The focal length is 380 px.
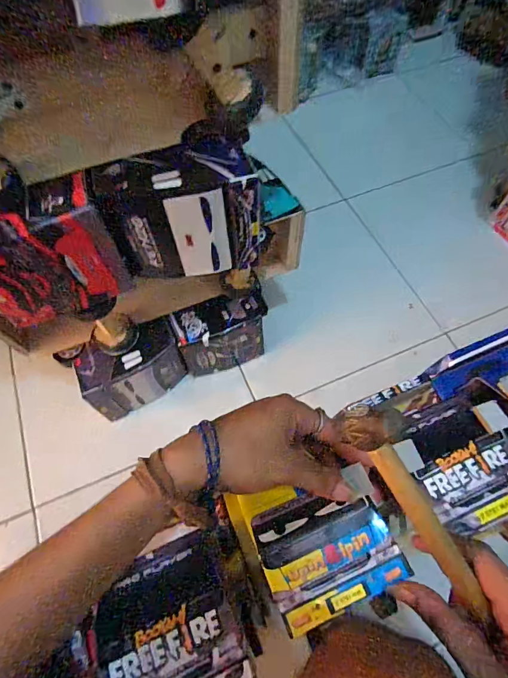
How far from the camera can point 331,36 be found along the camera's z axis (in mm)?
1008

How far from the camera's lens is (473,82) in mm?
1046

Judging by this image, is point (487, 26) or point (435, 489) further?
point (487, 26)

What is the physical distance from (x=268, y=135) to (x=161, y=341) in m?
0.678

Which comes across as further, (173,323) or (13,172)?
(173,323)

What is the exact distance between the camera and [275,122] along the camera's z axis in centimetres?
103.8

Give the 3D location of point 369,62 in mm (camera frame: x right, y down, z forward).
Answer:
(330, -789, 1072)

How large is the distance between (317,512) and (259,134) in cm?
95.0

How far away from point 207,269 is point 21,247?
196mm

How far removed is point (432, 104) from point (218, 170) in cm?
108.3

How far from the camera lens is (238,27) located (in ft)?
1.061

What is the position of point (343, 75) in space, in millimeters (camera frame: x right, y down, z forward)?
(259, -764, 1087)

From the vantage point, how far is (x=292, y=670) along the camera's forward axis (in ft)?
1.113

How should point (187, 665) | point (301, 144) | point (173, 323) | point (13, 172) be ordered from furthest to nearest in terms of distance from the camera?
point (301, 144), point (173, 323), point (13, 172), point (187, 665)

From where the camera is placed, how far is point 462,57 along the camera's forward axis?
103.2 centimetres

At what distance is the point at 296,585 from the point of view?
27.6 centimetres

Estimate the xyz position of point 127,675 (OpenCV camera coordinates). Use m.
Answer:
(-0.085, 0.227, 0.253)

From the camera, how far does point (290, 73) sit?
1.223 feet

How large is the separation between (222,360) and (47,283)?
0.319 meters

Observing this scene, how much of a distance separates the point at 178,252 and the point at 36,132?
16.9 cm

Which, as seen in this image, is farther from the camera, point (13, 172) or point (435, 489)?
point (13, 172)

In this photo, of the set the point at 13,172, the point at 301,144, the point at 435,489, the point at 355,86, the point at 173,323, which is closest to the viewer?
the point at 435,489

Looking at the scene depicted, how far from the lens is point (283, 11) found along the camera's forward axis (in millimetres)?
328
